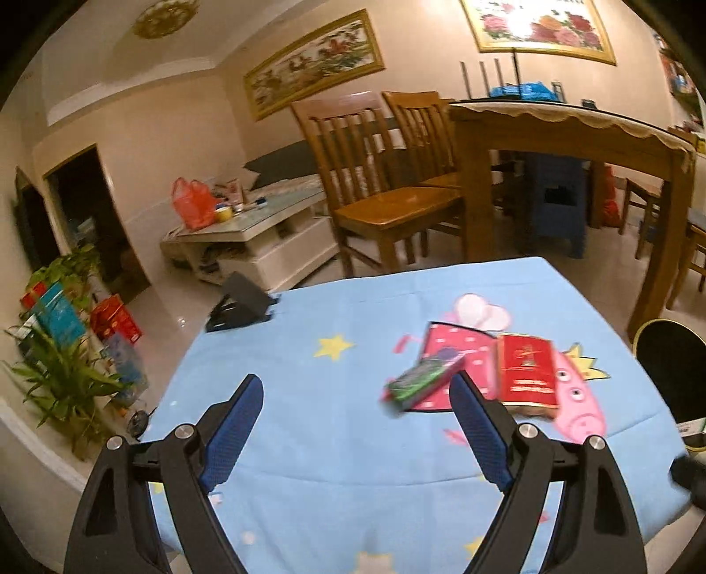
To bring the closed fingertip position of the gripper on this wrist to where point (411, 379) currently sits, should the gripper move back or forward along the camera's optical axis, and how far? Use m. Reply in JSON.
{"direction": "forward", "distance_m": 0.117}

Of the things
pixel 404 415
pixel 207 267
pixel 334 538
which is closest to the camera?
pixel 334 538

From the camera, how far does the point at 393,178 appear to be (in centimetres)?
116.6

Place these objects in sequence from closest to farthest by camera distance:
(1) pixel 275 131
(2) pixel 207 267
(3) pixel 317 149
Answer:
1. (3) pixel 317 149
2. (2) pixel 207 267
3. (1) pixel 275 131

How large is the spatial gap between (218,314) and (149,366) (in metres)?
1.286

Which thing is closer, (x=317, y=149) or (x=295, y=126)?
(x=317, y=149)

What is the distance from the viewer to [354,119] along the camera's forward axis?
99.9cm

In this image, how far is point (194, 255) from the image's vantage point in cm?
191.1

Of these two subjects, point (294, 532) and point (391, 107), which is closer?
point (294, 532)

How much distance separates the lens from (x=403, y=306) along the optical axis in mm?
373

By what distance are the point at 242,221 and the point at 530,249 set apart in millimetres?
1575

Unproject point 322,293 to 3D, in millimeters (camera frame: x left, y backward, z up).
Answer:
(55, -458, 20)

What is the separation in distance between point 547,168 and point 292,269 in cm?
147.6

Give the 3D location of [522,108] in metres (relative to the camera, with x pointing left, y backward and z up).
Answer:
(-0.456, -0.485, 0.535)

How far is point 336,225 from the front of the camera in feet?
3.639

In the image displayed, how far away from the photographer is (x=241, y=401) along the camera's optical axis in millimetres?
90

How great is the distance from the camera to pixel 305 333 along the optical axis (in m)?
0.382

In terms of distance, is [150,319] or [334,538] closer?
[334,538]

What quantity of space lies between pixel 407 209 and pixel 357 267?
2.303 ft

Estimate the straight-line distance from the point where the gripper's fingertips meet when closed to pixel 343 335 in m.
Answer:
0.228

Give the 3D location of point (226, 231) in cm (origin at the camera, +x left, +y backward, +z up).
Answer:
(66.6, -125.2, 38.3)

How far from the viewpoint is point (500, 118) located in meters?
0.545

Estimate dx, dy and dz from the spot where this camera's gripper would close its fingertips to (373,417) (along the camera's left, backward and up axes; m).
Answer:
(-0.018, -0.115, -0.073)

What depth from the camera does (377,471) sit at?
0.198 metres

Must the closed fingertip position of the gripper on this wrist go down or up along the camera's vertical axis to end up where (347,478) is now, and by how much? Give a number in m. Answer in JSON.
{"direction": "down", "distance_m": 0.114}

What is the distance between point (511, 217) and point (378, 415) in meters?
1.946

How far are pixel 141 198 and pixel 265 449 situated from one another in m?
3.446
